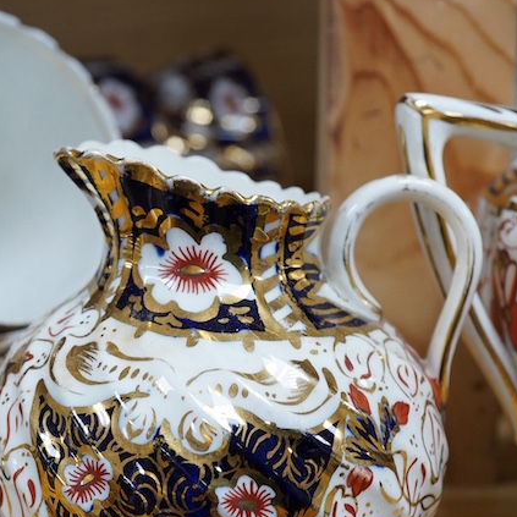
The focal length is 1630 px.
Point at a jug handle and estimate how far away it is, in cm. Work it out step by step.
Position in the image: (460, 273)
Endpoints: (367, 185), (445, 400)
Size in the image = √((445 - 367)² + (400 - 185)²) = 229 px
Real size ≈ 5.0 cm
Distance = focal length × real size / size in the image = 1630 × 5.0 / 229 = 35.6 cm
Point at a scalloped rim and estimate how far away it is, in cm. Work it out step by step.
Position in the image: (194, 171)
Endpoints: (62, 147), (324, 201)
Size in the image = √((324 - 62)² + (201 - 147)²) = 268 px
Real size ≈ 6.0 cm
Distance = focal length × real size / size in the image = 1630 × 6.0 / 268 = 36.5 cm
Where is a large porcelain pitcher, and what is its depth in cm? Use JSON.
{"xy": [220, 410], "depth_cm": 32.4}
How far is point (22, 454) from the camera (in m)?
0.336
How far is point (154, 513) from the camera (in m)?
0.323
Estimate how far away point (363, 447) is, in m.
0.330
